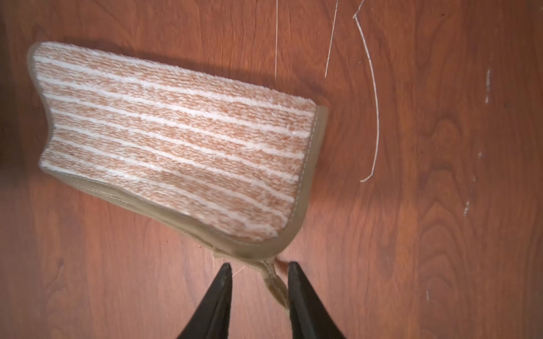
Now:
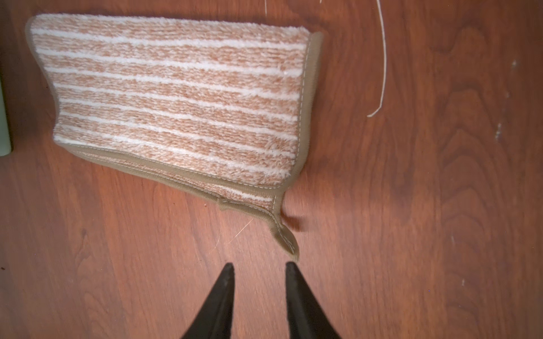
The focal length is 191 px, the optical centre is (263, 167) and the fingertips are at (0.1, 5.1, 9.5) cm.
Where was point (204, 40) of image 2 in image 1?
[217, 94]
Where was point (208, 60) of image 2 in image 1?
[217, 111]
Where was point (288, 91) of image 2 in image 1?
[293, 150]
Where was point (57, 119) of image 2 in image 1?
[47, 144]
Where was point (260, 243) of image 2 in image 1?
[253, 288]
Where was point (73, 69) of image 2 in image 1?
[74, 99]
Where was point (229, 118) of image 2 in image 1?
[228, 166]
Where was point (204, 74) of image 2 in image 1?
[211, 123]
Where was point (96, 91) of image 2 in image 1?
[95, 122]
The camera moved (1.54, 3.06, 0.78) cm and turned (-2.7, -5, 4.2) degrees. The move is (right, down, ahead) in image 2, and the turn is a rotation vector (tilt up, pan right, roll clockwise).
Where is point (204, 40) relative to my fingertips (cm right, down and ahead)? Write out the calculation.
Same point in image 1: (217, 94)
Lens distortion: small
Corrected for the turn = (217, 94) rotated by (2.7, 5, -4.2) degrees = (228, 88)
Disparity in y = 88 - 40 = 48 px
Pixels from centre = 88 - 167 = -79 px
Depth = (focal length * move down - pixels from centre * move ahead) / disparity = (191 * 3.06 - (-79) * 0.78) / 48 = (584.46 - (-61.62)) / 48 = 646.08 / 48 = 13.5 cm
Right of the camera: about -4.2 cm
Down from the camera: about -8.4 cm
From the fingertips = (right, down, depth) - fingertips = (-4.2, -8.4, 13.5) - (0.1, 5.1, 9.5) = (-4.3, -13.5, 4.0) cm
Between the fingers? no
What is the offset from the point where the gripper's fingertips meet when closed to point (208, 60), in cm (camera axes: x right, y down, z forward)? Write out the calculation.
Same point in image 1: (217, 111)
Lens distortion: small
Corrected for the turn = (217, 111) rotated by (2.7, 5, -4.2) degrees = (230, 105)
Disparity in y = 105 - 60 = 45 px
Pixels from centre = 105 - 167 = -62 px
Depth = (focal length * move down - pixels from centre * move ahead) / disparity = (191 * 3.06 - (-62) * 0.78) / 45 = (584.46 - (-48.36)) / 45 = 632.82 / 45 = 14.1 cm
Right of the camera: about -4.0 cm
Down from the camera: about -7.4 cm
From the fingertips = (right, down, depth) - fingertips = (-4.0, -7.4, 14.1) - (0.1, 5.1, 9.5) = (-4.1, -12.5, 4.6) cm
Between the fingers? no
